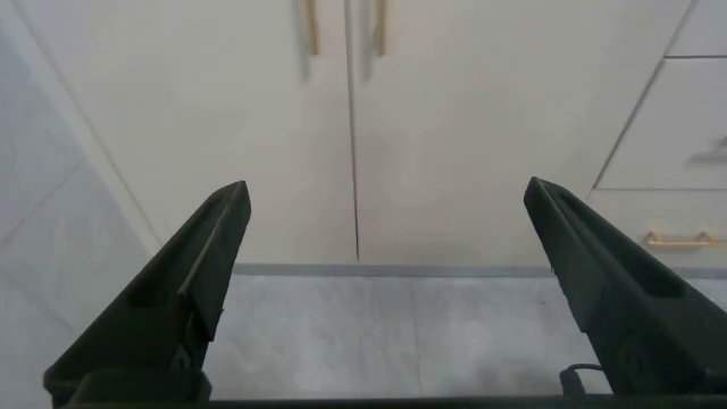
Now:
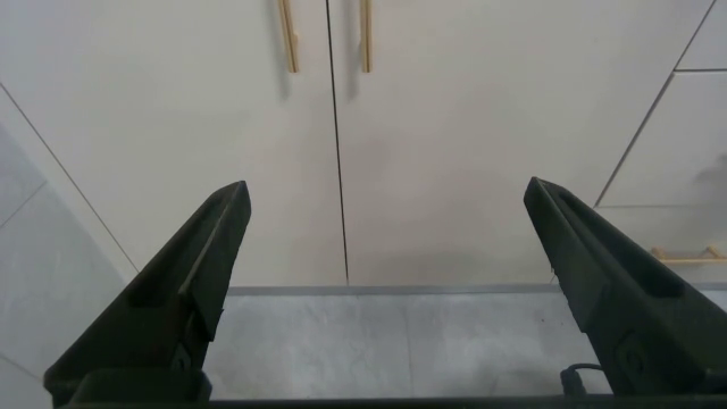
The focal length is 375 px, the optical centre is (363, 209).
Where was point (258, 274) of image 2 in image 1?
[271, 253]
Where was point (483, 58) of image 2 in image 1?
[487, 44]
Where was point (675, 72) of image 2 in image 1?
[665, 58]
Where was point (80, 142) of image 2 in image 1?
[119, 120]
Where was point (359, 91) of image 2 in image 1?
[373, 74]
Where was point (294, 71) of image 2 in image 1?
[315, 53]
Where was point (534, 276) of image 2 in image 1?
[535, 260]
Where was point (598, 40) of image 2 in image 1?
[592, 28]
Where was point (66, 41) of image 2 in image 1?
[114, 26]
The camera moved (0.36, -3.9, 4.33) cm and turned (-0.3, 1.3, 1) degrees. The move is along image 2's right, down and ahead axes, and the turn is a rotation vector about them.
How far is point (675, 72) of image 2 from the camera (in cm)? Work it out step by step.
In image 1: (665, 58)
Lens distortion: small
Without the rotation = (665, 58) rotated by (0.3, -1.3, -1) degrees = (649, 53)
Shift in x = 649 − 675 = -26 px
Pixels from centre = 649 − 363 = 286 px
Depth = (focal length × move right − pixels from centre × move ahead) / shift = (375 × 0.36 − 286 × 4.33) / (-26) = (135 − 1238.38) / (-26) = -1103.38 / (-26) = 42.4 cm
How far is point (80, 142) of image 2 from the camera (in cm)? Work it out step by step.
In image 1: (119, 120)
Lens distortion: small
Without the rotation = (119, 120) rotated by (0.3, -1.3, -1) degrees = (105, 121)
Shift in x = 105 − 80 = 25 px
Pixels from centre = 105 − 363 = -258 px
Depth = (focal length × move right − pixels from centre × move ahead) / shift = (375 × 0.36 − (-258) × 4.33) / 25 = (135 − (-1117.14)) / 25 = 1252.14 / 25 = 50.1 cm
